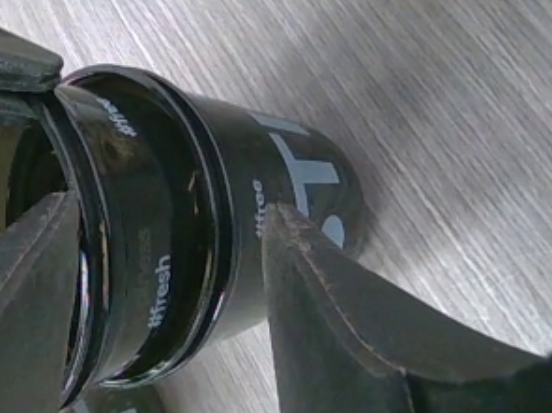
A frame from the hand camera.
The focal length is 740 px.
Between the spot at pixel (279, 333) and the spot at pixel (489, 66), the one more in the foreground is the spot at pixel (279, 333).
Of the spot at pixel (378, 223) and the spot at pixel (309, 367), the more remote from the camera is the spot at pixel (378, 223).
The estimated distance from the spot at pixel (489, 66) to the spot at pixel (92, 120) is 0.136 meters.
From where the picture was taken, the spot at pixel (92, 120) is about 0.164 meters away.
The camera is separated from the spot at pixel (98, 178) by 0.154 meters.
